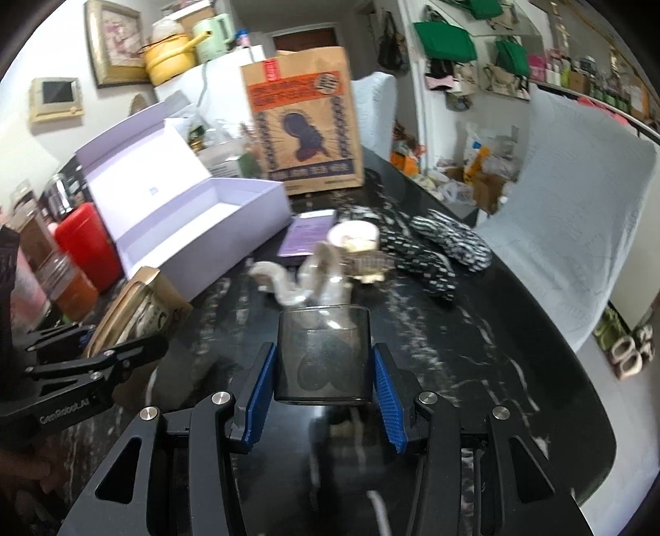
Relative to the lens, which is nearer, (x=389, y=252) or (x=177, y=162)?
(x=389, y=252)

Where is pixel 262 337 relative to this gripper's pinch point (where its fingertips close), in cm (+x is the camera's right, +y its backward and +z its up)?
(-5.4, -8.0, -1.1)

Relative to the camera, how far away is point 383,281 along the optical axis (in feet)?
0.750

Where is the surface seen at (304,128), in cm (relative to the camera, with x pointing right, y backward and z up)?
(-3.0, -32.9, 22.8)

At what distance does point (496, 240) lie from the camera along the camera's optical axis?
0.609m

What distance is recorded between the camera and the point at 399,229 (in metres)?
0.284

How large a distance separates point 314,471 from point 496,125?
2.410m

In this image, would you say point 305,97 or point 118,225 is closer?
point 305,97

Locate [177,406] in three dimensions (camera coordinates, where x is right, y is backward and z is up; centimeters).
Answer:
(-12.3, -16.8, -10.5)

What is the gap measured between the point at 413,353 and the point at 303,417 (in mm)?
90

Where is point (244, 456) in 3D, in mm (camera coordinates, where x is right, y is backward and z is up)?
(-54, -135, -118)

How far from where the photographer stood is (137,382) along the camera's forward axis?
13.9 centimetres

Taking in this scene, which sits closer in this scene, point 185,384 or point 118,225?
point 185,384

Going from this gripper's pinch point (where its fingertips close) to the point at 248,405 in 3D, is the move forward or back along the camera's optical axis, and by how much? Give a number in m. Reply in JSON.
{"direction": "back", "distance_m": 0.057}

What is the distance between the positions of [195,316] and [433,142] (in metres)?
2.151

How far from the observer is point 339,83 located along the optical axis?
276mm

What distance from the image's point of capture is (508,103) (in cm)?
124.3

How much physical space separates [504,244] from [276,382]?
2.416 ft

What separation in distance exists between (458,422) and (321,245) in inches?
6.52

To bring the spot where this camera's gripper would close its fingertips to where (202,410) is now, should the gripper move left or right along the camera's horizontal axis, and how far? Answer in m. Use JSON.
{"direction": "left", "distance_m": 0.040}

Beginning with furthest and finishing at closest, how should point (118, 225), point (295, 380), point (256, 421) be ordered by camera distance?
point (118, 225) → point (295, 380) → point (256, 421)

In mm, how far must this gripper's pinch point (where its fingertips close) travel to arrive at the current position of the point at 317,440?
65

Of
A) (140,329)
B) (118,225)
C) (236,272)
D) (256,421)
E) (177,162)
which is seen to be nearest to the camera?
(256,421)

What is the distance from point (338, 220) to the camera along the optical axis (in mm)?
322

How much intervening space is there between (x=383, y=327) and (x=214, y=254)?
199 mm

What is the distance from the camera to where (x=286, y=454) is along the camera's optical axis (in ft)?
0.440

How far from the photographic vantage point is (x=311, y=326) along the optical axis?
0.115m
